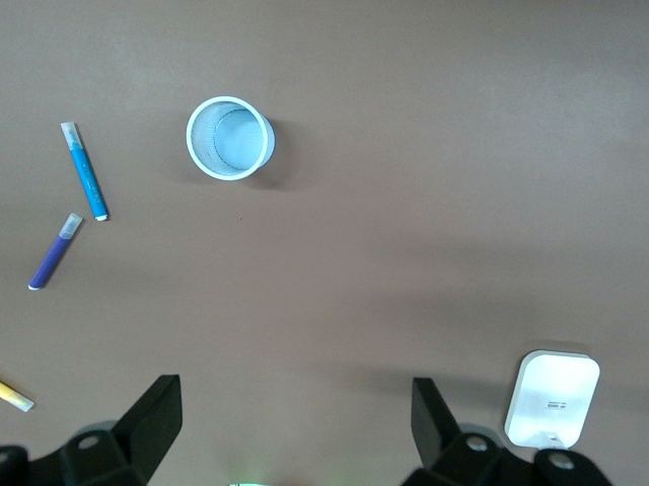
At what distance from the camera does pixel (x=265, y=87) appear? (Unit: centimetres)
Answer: 50.9 cm
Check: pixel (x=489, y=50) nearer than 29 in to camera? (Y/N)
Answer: Y
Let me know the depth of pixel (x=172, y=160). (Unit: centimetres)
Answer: 53.0 cm
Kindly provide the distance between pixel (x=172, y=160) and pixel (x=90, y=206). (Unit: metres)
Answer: 0.132 m
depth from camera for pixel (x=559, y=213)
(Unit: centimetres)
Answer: 55.6 cm
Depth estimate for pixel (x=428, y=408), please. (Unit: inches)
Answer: 4.9 in
